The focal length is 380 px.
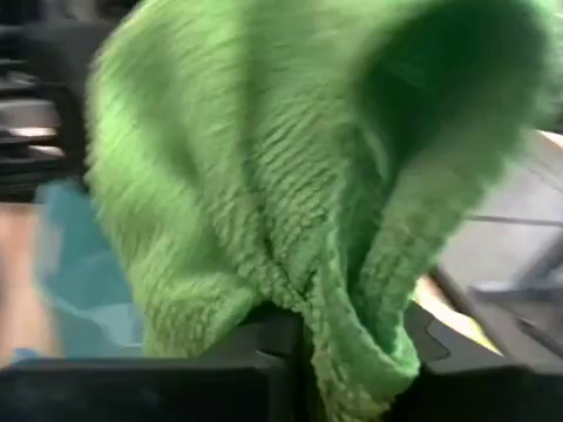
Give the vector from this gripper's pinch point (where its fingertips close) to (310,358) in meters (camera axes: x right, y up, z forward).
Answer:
(-0.008, -0.009, -0.037)

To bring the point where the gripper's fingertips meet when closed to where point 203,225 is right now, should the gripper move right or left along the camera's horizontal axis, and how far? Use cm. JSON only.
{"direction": "left", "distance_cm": 3.1}

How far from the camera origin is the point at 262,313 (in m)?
0.073

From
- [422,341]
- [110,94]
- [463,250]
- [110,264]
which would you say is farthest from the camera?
[463,250]

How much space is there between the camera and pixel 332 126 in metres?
0.073

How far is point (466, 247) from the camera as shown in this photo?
7.352 feet

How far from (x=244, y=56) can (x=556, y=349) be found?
222.7 centimetres

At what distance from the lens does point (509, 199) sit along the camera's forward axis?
2.958 meters

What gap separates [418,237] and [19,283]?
1.342 feet

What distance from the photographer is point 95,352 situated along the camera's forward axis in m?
0.277

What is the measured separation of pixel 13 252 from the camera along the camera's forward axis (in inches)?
15.31

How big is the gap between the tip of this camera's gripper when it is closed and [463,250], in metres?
2.381

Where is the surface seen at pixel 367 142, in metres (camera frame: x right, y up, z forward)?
(0.017, 0.013, 0.073)

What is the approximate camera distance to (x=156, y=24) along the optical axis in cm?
8.4

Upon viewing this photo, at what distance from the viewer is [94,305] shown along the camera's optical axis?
0.366 metres

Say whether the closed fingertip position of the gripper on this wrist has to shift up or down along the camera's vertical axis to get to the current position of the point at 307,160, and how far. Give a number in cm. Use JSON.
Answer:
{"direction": "up", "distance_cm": 2.9}

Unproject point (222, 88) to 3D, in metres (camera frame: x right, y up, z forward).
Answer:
(-0.012, 0.025, 0.078)

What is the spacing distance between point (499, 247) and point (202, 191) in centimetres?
268.0

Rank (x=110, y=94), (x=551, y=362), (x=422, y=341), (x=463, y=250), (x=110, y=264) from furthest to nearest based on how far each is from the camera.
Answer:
(x=463, y=250)
(x=551, y=362)
(x=110, y=264)
(x=110, y=94)
(x=422, y=341)

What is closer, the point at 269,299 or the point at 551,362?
the point at 269,299

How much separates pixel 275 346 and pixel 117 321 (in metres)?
0.348

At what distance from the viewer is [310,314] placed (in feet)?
0.239

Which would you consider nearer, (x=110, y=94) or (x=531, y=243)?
(x=110, y=94)

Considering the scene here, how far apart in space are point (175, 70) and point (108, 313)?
340 mm

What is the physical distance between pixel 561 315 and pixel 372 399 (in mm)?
2479

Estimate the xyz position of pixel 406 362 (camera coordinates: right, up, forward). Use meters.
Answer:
(0.020, -0.025, 0.061)

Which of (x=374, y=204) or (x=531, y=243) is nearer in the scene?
(x=374, y=204)
